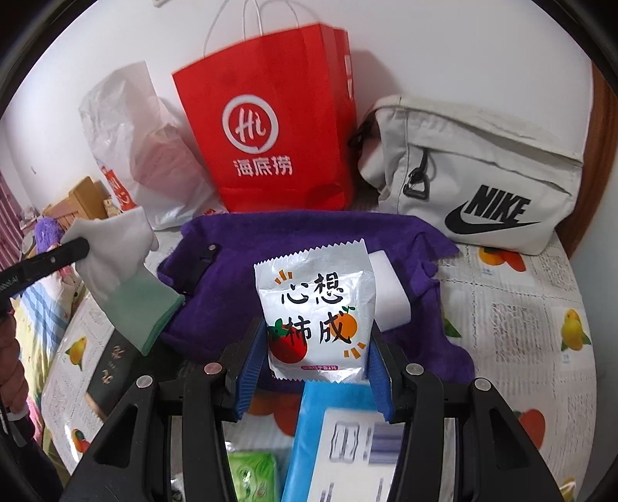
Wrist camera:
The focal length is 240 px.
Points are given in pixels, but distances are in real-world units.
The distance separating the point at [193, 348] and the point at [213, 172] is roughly 281 mm.
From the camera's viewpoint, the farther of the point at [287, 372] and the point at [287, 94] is the point at [287, 94].
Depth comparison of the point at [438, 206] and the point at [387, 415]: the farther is the point at [438, 206].
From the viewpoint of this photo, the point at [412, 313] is 216 mm away.
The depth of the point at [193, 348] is 203 mm.
